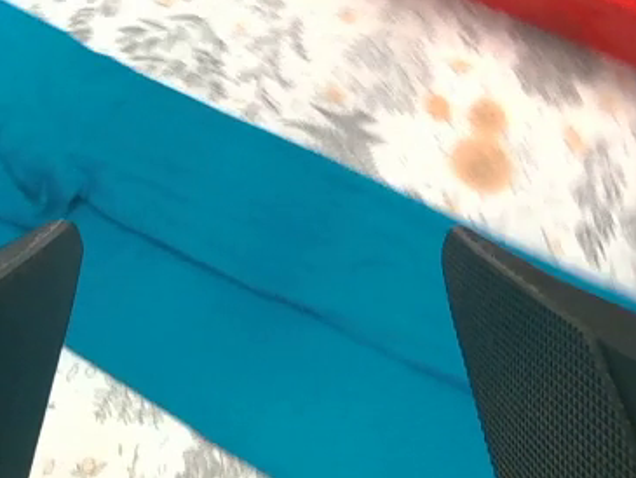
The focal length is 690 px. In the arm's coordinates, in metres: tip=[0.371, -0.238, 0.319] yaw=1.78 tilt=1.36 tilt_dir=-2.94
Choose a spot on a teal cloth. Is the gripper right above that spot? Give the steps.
Teal cloth: at (262, 290)
Where the gripper would land: (252, 417)
Offset right in the picture ≈ 0.004 m
Offset up in the picture ≈ 0.079 m
Picture right, in the arm's axes = (cos(yaw), sin(yaw)) = (cos(1.78), sin(1.78)) = (-0.208, 0.978)
Picture up, in the arm's axes = (-sin(yaw), cos(yaw)) = (-0.978, -0.208)
Move = offset right · picture right + offset up · picture up = 0.004 · (-0.208, 0.978) + 0.079 · (-0.978, -0.208) = (-0.078, -0.013) m
New position = tip + move = (0.371, -0.238) + (-0.078, -0.013) = (0.293, -0.251) m
Length of the move = √((-0.078)² + (-0.013)²) = 0.079 m
Lined up (within 0.02 m)? 0.079 ≥ 0.02, so no
